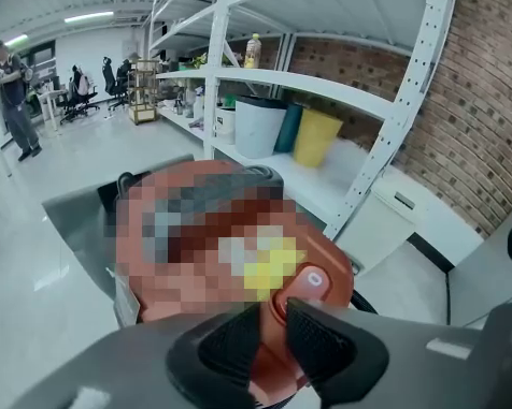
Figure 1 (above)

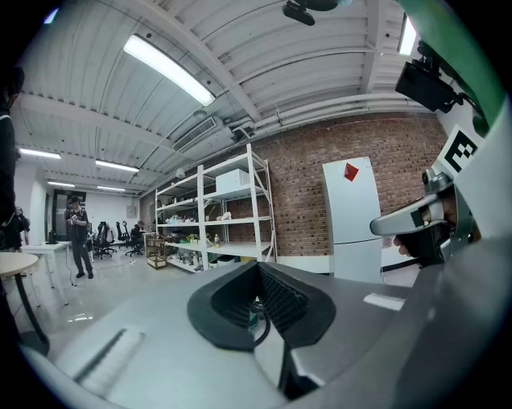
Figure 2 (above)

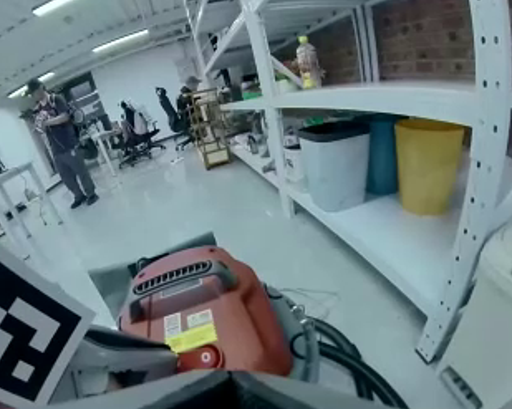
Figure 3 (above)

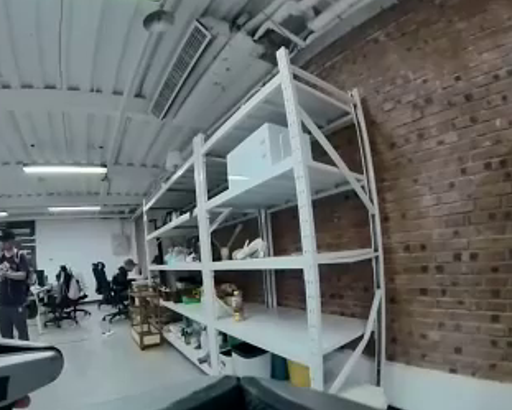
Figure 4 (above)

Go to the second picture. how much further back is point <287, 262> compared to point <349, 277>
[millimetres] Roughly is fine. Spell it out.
eight hundred fifty-three millimetres
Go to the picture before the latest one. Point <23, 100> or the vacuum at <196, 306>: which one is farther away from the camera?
point <23, 100>
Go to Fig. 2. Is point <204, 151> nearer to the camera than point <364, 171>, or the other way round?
point <364, 171>
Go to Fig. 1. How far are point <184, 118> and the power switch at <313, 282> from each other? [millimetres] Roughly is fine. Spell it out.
one thousand seven hundred seventeen millimetres
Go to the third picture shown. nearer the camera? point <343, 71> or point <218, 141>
point <343, 71>
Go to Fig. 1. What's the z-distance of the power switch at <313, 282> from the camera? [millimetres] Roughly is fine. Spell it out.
one hundred twelve millimetres
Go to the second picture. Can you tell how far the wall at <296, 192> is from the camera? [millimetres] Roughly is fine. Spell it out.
one thousand eight hundred fifty-two millimetres
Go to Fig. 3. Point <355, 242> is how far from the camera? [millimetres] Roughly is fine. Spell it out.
seven hundred sixty-five millimetres
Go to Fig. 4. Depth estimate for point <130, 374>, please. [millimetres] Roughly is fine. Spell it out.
one thousand eight hundred millimetres
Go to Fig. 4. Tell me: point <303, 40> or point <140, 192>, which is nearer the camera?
point <303, 40>
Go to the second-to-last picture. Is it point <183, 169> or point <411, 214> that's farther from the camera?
point <183, 169>
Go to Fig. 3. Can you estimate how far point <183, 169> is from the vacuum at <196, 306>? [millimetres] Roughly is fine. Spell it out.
two thousand eight hundred twenty-two millimetres
